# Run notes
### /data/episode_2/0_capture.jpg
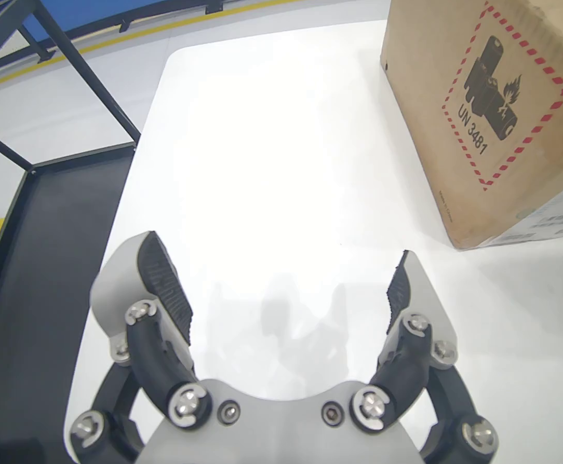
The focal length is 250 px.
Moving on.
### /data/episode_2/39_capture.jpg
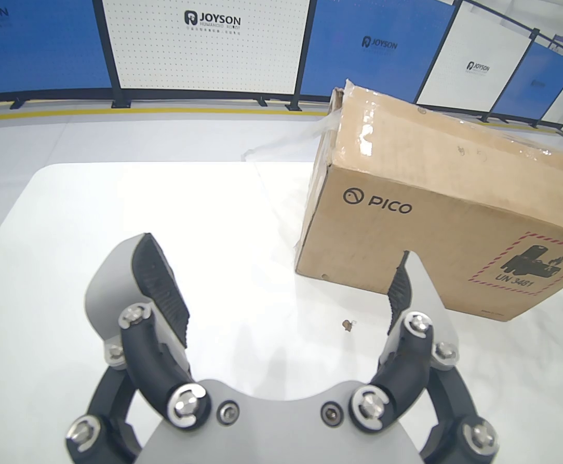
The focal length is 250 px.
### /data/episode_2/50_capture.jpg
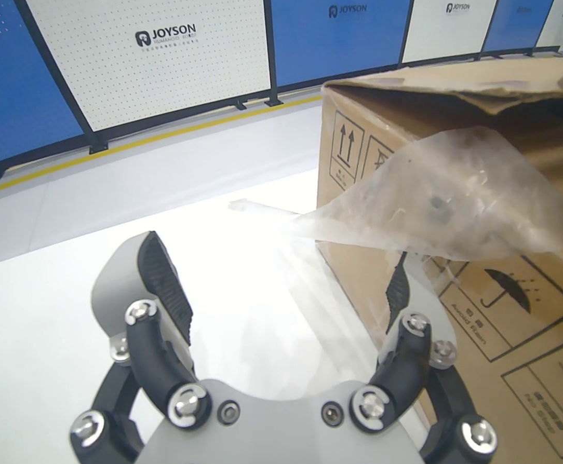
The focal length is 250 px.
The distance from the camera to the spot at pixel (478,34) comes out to 271.1 centimetres.
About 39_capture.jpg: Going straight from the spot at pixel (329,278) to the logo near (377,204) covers 13.2 centimetres.
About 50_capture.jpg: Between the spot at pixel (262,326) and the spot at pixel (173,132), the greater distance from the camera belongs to the spot at pixel (173,132).
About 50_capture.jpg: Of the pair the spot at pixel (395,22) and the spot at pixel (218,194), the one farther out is the spot at pixel (395,22).
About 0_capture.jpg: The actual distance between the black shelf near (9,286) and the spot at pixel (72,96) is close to 161.5 centimetres.
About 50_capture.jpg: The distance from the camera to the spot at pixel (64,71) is 147.4 centimetres.
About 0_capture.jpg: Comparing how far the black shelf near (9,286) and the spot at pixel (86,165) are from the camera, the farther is the spot at pixel (86,165).
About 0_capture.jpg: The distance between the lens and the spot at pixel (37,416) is 37.8 centimetres.
